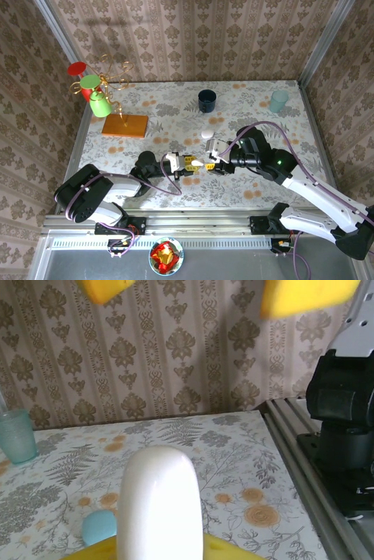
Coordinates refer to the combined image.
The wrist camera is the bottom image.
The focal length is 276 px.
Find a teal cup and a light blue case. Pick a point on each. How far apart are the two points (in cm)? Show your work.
Teal cup: at (14, 436), depth ≈ 53.9 cm
Light blue case: at (98, 527), depth ≈ 31.9 cm
Gap in the image plane ≈ 24.3 cm
Depth gap = 53.9 - 31.9 = 22.0 cm
Distance = √(gap in the image plane² + depth gap²) = √(24.3² + 22.0²) = 32.8 cm
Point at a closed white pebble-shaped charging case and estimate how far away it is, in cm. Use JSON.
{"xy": [159, 520], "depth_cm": 6.2}
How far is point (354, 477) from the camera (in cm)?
34.4
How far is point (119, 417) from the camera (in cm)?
74.7
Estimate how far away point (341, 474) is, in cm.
35.3
